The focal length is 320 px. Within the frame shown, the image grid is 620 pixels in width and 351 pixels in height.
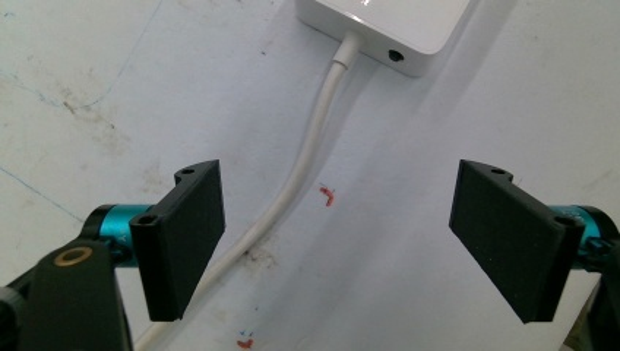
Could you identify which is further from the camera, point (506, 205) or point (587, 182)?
point (587, 182)

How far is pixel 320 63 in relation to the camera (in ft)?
0.62

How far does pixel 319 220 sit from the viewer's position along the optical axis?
0.18 metres

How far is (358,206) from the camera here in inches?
7.11

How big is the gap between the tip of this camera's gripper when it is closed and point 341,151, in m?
0.07

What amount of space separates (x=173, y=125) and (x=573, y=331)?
9.86 inches

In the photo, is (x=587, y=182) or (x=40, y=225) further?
(x=40, y=225)

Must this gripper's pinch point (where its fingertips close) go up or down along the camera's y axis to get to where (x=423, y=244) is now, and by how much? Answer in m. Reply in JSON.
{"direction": "down", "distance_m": 0.031}

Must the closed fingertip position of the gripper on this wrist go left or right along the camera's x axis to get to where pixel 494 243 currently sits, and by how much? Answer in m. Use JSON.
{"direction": "right", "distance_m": 0.041}

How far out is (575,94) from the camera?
0.568 feet

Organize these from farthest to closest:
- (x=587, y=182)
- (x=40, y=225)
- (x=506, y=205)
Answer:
(x=40, y=225)
(x=587, y=182)
(x=506, y=205)

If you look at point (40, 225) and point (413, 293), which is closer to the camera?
point (413, 293)

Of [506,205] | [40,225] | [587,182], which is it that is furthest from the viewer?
[40,225]

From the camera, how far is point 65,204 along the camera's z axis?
0.650 ft

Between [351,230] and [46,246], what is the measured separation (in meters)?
0.19

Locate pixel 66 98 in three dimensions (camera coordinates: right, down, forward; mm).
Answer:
(-157, -50, 202)

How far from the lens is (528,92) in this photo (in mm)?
176

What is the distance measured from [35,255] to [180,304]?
0.618 feet

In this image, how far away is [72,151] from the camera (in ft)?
0.66

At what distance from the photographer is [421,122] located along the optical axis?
0.591 ft

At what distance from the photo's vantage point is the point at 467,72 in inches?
7.06

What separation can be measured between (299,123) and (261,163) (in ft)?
0.11

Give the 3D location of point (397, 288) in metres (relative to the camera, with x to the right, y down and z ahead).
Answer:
(0.048, 0.063, 0.176)

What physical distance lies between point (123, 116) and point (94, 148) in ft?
0.09

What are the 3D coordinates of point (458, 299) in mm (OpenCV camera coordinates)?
(81, 68, 173)

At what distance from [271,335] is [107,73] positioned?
0.19 m

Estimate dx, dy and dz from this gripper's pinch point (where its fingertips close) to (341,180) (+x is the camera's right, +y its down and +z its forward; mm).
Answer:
(8, -5, 69)
